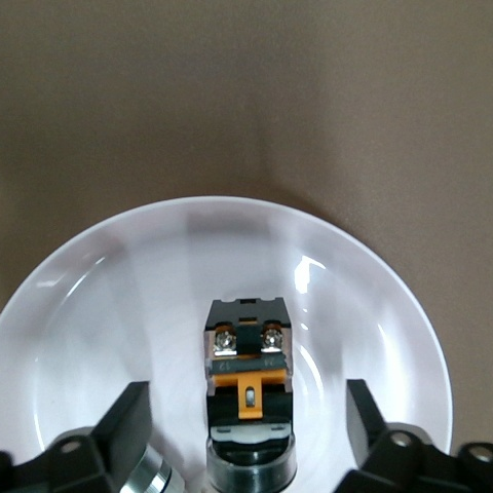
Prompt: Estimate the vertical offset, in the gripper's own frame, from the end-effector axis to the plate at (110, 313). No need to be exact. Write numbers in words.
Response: four centimetres up

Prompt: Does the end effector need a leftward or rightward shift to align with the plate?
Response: left

